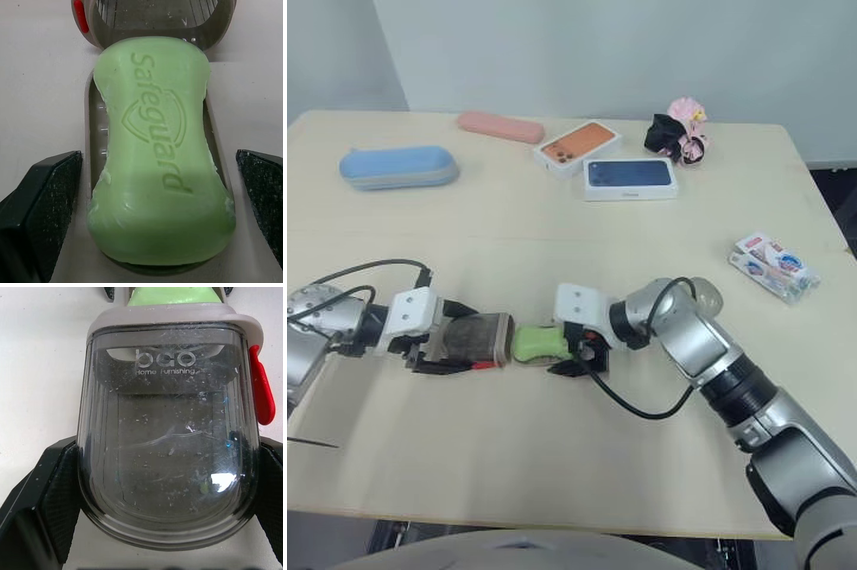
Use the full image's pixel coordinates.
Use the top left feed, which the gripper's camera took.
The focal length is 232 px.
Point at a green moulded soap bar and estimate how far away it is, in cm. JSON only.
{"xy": [161, 148], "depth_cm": 8.0}
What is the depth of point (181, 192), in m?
0.074
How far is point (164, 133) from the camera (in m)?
0.082
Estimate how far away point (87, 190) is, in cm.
9.9
